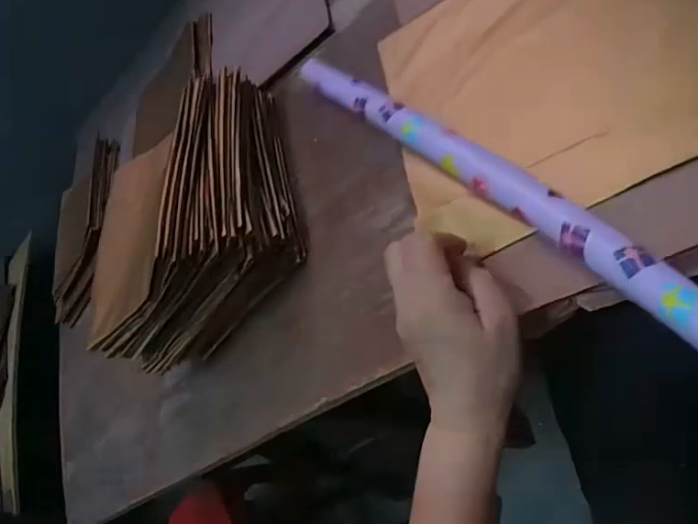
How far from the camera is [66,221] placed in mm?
986

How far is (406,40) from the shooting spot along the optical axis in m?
0.55

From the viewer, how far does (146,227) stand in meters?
0.58

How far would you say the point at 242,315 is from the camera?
56.9 cm

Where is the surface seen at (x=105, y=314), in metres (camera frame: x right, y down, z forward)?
(-0.255, 0.038, 0.546)

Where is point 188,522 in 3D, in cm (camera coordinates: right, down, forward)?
(-30.7, 42.2, 89.1)

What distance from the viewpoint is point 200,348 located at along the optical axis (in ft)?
1.98

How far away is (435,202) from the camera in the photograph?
43.3cm

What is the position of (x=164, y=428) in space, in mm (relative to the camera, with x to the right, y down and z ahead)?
(-230, 180, 636)

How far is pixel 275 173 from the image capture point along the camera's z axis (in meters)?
0.58

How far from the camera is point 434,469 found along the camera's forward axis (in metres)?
0.34

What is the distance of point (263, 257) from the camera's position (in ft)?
1.70
